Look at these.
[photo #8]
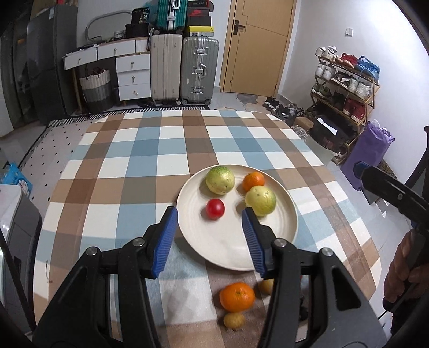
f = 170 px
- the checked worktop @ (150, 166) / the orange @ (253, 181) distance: 0.208 metres
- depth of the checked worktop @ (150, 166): 0.330 metres
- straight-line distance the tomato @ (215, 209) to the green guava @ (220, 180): 0.047 metres
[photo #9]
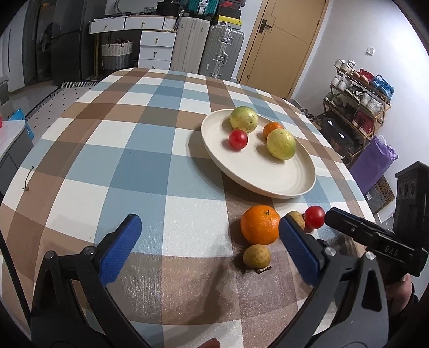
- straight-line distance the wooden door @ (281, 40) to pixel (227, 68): 1.110 metres
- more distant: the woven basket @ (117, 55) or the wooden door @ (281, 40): The wooden door
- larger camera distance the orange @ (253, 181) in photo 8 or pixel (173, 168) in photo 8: Pixel (173, 168) in photo 8
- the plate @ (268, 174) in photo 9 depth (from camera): 0.232 metres
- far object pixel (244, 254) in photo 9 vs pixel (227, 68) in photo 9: Pixel (227, 68) in photo 9
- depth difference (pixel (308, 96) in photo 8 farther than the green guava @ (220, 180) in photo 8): 1.504 metres
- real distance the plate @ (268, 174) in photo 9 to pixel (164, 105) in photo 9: 0.232 metres
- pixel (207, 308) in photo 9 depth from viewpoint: 0.100 metres
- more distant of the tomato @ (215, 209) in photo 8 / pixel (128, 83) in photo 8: Pixel (128, 83) in photo 8
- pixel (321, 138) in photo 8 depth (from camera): 0.827 metres
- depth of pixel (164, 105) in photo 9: 0.304 metres
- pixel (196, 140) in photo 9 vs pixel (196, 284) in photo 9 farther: Pixel (196, 140) in photo 9
